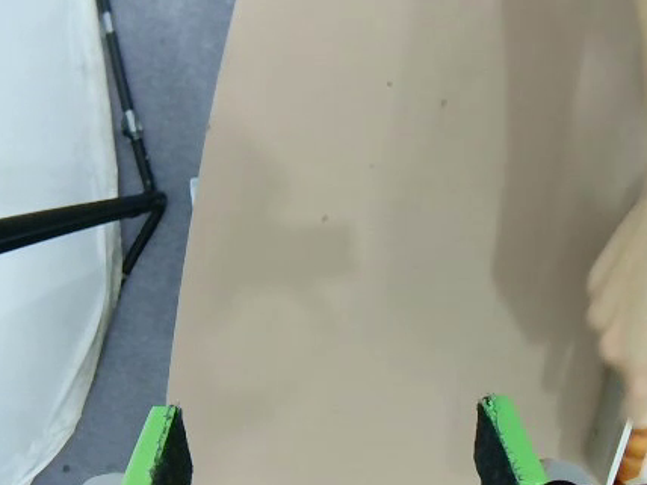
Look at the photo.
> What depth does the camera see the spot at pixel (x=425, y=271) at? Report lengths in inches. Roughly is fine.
Depth: 13 inches.
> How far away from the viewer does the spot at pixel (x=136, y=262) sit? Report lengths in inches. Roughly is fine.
The depth is 47 inches.
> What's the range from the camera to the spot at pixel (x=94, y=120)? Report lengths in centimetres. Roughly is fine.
The spot at pixel (x=94, y=120) sits about 110 centimetres away.
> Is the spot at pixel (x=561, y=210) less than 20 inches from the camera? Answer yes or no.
yes
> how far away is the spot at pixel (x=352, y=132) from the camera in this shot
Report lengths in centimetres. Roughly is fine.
Roughly 31 centimetres from the viewpoint.
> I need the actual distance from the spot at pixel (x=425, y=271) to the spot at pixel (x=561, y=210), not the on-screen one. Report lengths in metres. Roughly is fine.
Looks like 0.09 metres.
